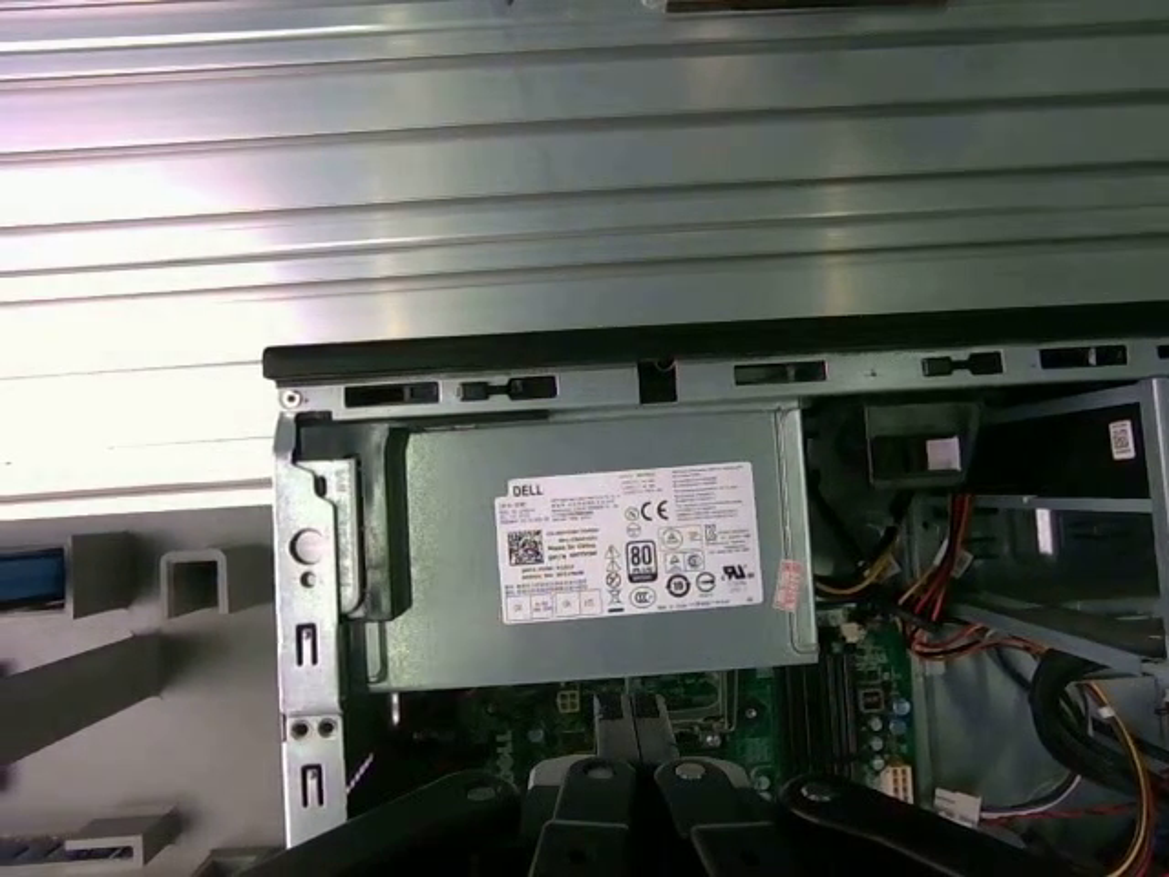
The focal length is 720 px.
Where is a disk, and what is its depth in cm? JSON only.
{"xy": [28, 576], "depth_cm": 30.3}
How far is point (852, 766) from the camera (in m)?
0.345
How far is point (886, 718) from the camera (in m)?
0.348
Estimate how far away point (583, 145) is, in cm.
38.5
